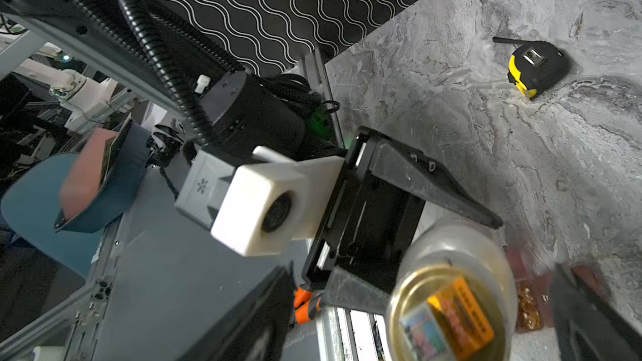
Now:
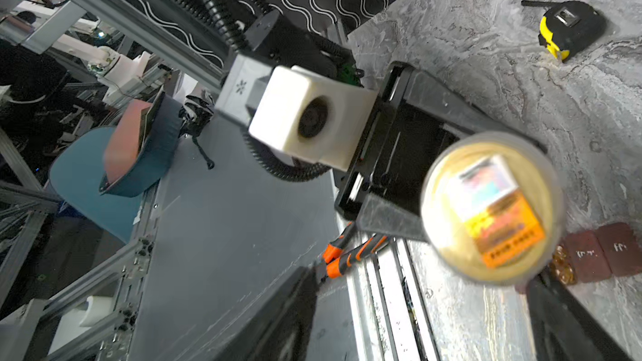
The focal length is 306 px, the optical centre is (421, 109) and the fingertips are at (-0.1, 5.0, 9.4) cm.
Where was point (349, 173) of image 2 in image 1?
[316, 240]
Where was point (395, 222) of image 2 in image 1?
[361, 297]
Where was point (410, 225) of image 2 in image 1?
[376, 299]
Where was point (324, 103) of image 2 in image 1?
[288, 195]
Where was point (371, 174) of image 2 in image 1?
[338, 246]
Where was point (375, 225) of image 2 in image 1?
[342, 300]
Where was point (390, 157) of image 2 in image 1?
[356, 227]
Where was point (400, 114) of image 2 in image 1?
[365, 184]
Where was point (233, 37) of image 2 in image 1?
[193, 115]
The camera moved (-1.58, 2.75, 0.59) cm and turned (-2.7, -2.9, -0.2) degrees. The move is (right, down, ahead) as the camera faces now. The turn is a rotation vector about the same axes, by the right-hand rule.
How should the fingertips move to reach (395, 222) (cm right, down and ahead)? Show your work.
Same point in image 1: (361, 297)
Lens distortion: small, but non-square pixels can throw off triangulation
Estimated depth ~ 16.3 cm
Right of the camera ~ -1.4 cm
Down from the camera ~ 5.7 cm
From the fingertips = (right, down, depth) - fingertips = (-1.4, 5.7, 16.3) - (-0.1, 5.0, 9.4) = (-1.3, 0.7, 6.9) cm
Is that point where the fingertips would close? no
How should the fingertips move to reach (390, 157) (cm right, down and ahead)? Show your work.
Same point in image 1: (356, 227)
Lens distortion: small, but non-square pixels can throw off triangulation
Estimated depth ~ 18.3 cm
Right of the camera ~ -1.8 cm
Down from the camera ~ 2.7 cm
From the fingertips = (right, down, depth) - fingertips = (-1.8, 2.7, 18.3) - (-0.1, 5.0, 9.4) = (-1.7, -2.3, 8.9) cm
Is that point where the fingertips would close? no
